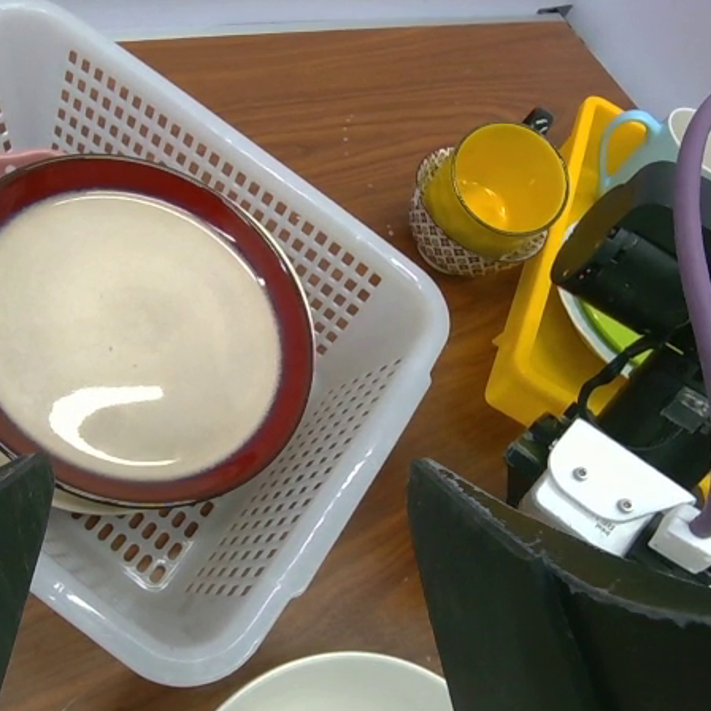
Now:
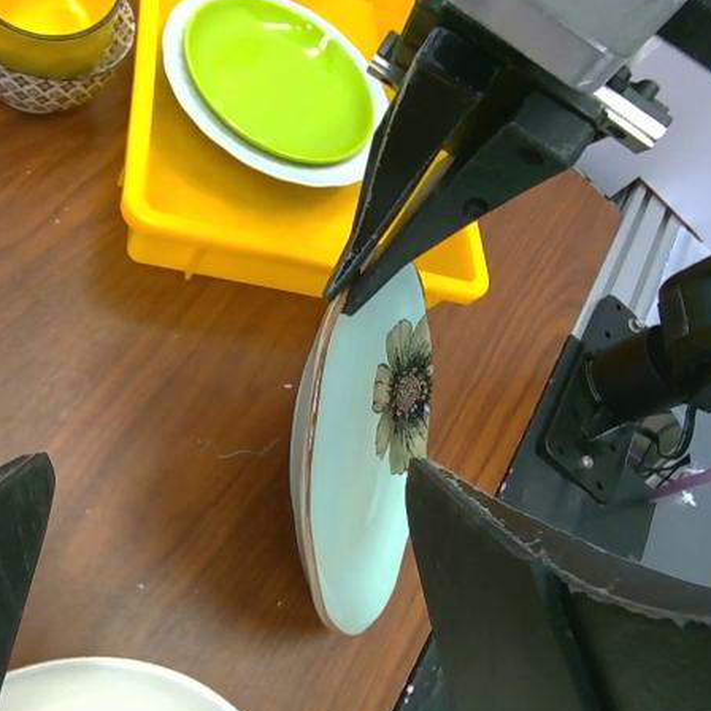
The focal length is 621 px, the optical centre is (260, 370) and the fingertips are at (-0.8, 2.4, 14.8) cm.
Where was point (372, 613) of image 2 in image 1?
out of view
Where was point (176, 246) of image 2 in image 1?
[533, 404]
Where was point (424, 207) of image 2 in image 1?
out of view
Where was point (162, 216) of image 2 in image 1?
[537, 377]
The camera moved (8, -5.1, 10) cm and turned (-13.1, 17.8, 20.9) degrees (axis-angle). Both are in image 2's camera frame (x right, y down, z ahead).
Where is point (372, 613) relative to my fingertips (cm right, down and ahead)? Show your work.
In image 1: out of view, so can't triangulate
Depth by eye ≈ 30.9 cm
Right of the camera = (x − centre x) × depth / focal length = (372 − 260) × 30.9 / 621 = 5.6 cm
Down from the camera = (y − centre y) × depth / focal length = (613 − 370) × 30.9 / 621 = 12.1 cm
Offset = (right, down, depth) − fingertips = (5.6, 12.1, 30.9) − (-0.8, 2.4, 14.8) = (6.4, 9.7, 16.1) cm
If I closed now, would that point be between the fingertips? no
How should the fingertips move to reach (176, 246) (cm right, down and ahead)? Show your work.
In image 1: (533, 404)
Lens distortion: small
Corrected for the turn = (533, 404) rotated by (13.1, -17.8, -20.9) degrees = (301, 204)
Parallax in x = 301 − 176 = 125 px
Pixels from centre = 301 − 260 = 41 px
Depth = (focal length × move right − pixels from centre × move ahead) / parallax = (621 × 8 − 41 × 10) / 125 = (4968 − 410) / 125 = 4558 / 125 = 36.5 cm
Right of the camera = (x − centre x) × depth / focal length = (176 − 260) × 36.5 / 621 = -4.9 cm
Down from the camera = (y − centre y) × depth / focal length = (246 − 370) × 36.5 / 621 = -7.3 cm
Offset = (right, down, depth) − fingertips = (-4.9, -7.3, 36.5) − (-0.8, 2.4, 14.8) = (-4.1, -9.7, 21.7) cm
If I closed now, would that point be between the fingertips? no
